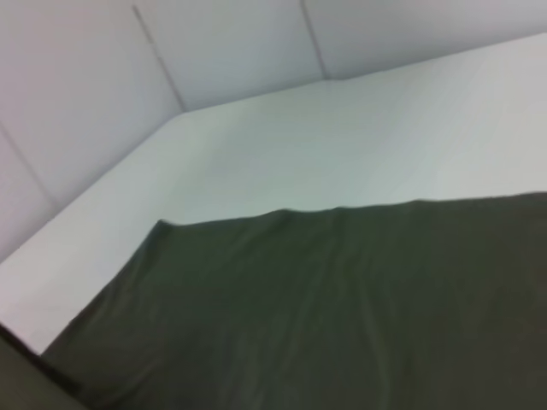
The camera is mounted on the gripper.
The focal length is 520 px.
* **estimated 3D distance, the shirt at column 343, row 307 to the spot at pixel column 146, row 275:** 0.273 m.
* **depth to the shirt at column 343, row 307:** 0.436 m.
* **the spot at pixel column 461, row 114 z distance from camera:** 0.649 m.
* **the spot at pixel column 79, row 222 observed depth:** 0.860 m.
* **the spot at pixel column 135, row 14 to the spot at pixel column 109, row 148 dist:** 0.283 m.
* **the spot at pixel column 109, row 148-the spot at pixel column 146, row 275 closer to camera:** The spot at pixel column 146, row 275.
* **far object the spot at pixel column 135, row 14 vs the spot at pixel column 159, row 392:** The spot at pixel column 135, row 14.
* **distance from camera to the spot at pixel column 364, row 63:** 0.917 m.
